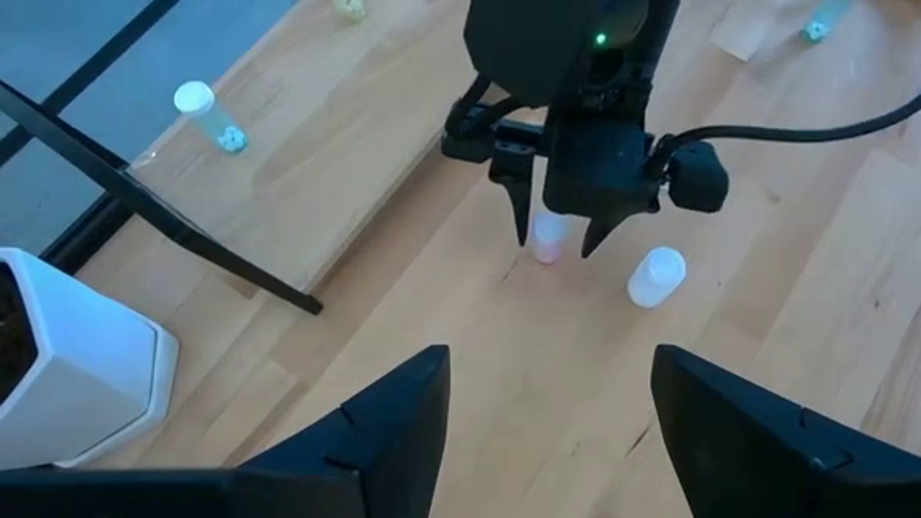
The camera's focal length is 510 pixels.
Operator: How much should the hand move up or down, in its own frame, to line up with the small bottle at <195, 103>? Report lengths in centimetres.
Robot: up by 6
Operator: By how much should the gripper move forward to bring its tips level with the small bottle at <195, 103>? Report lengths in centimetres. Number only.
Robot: 30
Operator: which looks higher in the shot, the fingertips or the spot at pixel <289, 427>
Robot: the fingertips
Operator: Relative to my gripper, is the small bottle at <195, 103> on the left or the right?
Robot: left
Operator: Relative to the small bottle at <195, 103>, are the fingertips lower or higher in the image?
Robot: lower
